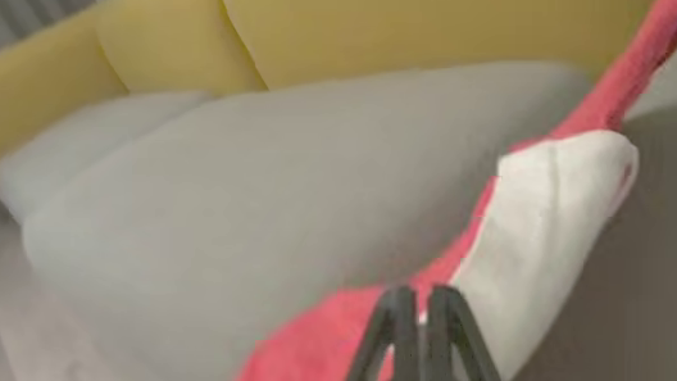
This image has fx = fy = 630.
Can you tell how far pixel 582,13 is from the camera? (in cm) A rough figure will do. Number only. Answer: 77
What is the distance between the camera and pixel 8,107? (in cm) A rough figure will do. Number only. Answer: 251
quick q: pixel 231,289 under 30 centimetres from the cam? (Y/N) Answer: N.
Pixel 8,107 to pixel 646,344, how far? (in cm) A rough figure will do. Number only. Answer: 265
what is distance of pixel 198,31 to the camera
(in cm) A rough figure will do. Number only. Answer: 174
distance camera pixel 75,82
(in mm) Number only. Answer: 2567
